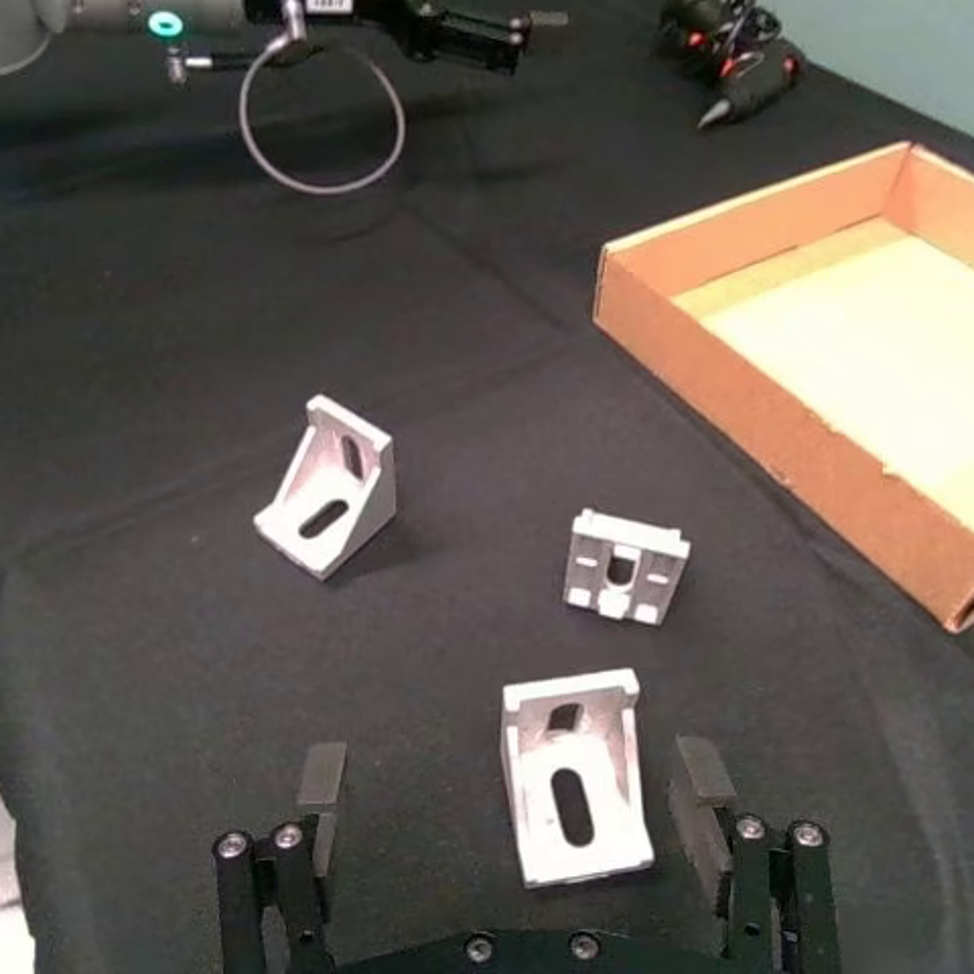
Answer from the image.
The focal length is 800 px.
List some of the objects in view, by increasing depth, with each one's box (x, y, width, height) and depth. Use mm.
- silver metal angle bracket: [501, 670, 152, 219]; 228 mm
- silver metal angle bracket: [564, 509, 126, 116]; 258 mm
- silver metal angle bracket: [254, 396, 142, 184]; 295 mm

